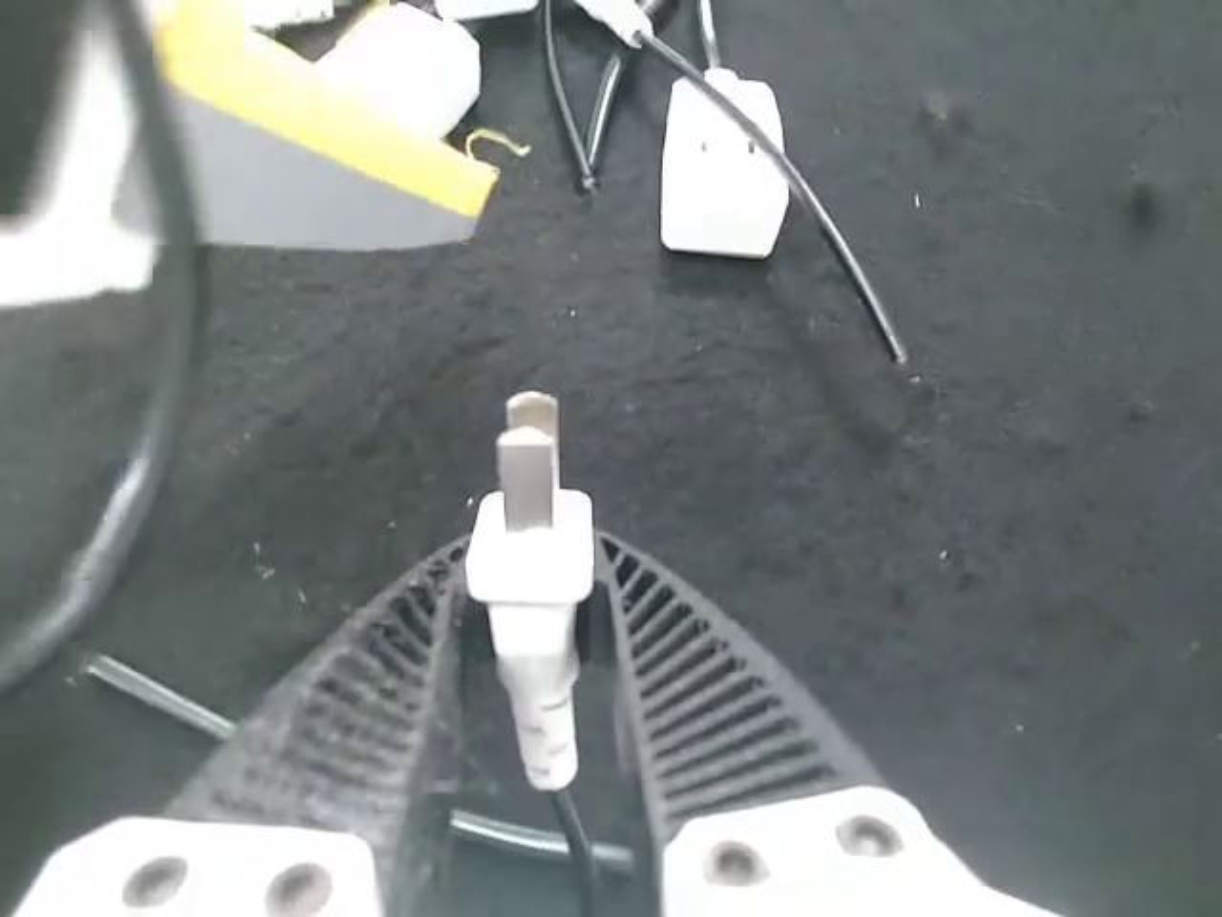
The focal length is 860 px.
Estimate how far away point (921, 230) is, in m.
0.24
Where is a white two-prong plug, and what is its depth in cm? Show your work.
Pixel: (529, 543)
Opposite edges: (468, 591), (590, 591)
Size in pixels = 590 - 468 = 122 px
Physical size ≈ 1.6 cm
Distance from the camera = focal length × physical size / size in pixels = 860 × 1.6 / 122 = 11.3 cm
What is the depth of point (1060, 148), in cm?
25.6
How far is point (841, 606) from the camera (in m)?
0.18
